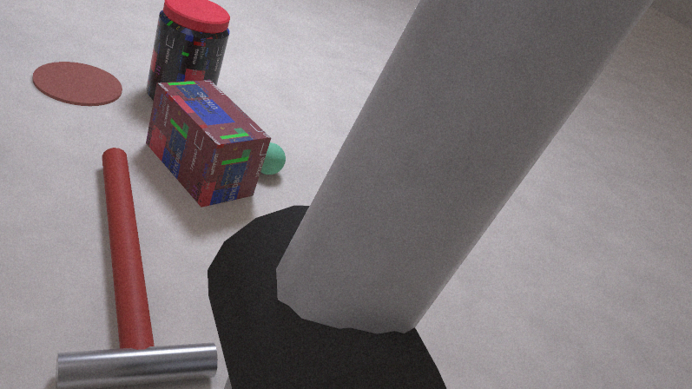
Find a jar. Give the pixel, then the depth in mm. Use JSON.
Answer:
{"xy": [188, 42], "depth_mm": 717}

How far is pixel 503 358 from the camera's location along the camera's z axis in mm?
607

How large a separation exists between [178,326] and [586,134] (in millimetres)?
1015

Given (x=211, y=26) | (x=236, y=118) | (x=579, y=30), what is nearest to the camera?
(x=579, y=30)

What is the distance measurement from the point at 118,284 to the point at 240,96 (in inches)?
17.10

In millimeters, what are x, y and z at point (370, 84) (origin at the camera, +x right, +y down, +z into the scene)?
(43, -196, 1070)

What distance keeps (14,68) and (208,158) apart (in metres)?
0.312

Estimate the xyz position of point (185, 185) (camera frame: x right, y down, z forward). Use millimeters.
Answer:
(-174, -10, 652)

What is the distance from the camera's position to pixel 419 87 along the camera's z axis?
8.44 inches

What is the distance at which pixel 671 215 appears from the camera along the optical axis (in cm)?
105.4

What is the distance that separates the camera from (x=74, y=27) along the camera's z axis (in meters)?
0.868

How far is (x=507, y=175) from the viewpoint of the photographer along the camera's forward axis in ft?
0.739

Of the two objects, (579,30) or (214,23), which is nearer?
(579,30)

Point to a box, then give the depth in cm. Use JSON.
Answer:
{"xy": [206, 141], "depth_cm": 60.8}

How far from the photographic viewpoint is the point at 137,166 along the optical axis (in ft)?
2.161

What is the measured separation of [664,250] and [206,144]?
729 mm

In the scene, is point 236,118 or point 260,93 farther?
point 260,93

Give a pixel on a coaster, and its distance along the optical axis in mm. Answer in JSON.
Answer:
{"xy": [77, 83], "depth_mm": 744}

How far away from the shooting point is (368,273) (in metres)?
0.244

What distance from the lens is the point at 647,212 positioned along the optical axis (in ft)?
3.379

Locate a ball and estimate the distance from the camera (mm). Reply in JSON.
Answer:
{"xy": [273, 160], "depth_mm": 707}
